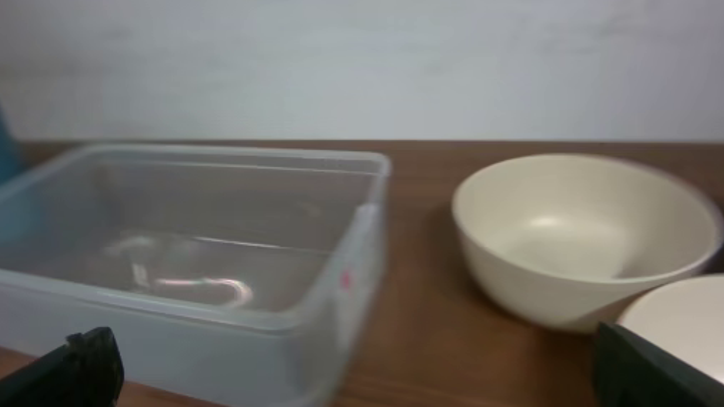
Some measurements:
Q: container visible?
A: yes
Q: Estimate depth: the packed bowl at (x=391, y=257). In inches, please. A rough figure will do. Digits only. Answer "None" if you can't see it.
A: None
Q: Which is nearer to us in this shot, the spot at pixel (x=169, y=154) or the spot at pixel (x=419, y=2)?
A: spot at pixel (x=169, y=154)
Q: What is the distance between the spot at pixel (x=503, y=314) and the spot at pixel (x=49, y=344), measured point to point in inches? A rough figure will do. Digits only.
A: 12
